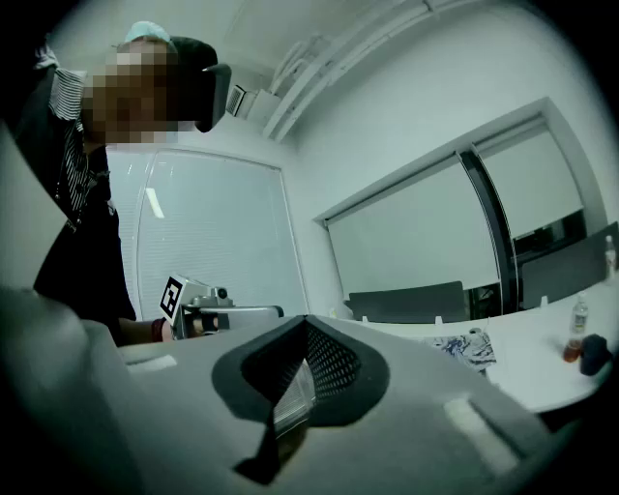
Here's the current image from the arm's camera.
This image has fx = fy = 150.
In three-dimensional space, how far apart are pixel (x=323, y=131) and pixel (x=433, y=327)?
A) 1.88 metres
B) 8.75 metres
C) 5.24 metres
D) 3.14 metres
A
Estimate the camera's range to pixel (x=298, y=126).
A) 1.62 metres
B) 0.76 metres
A
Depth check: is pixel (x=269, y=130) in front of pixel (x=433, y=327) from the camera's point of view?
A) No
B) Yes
A
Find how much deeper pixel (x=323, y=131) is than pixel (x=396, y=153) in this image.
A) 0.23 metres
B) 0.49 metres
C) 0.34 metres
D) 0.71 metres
B
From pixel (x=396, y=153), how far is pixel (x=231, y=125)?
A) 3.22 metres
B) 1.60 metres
B
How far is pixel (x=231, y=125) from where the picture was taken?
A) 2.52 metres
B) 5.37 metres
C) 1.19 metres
C
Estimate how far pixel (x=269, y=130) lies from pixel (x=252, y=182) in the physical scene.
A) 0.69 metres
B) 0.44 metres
A
